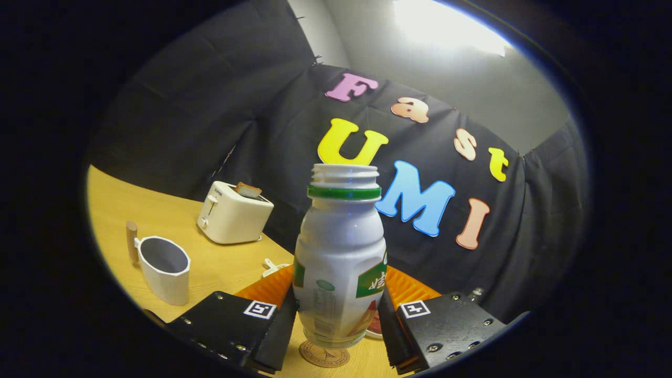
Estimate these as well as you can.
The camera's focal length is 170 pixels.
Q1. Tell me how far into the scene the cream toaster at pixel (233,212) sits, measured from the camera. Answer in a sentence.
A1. The cream toaster at pixel (233,212) appears at a camera distance of 37.3 centimetres.

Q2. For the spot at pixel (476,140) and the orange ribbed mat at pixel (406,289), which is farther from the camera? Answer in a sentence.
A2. Of the spot at pixel (476,140) and the orange ribbed mat at pixel (406,289), the more distant from the viewpoint is the spot at pixel (476,140).

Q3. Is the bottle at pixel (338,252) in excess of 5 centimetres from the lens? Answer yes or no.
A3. yes

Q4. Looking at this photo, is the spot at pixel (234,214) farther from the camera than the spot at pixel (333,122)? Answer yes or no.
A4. no

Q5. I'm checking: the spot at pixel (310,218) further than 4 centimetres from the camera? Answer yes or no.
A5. yes

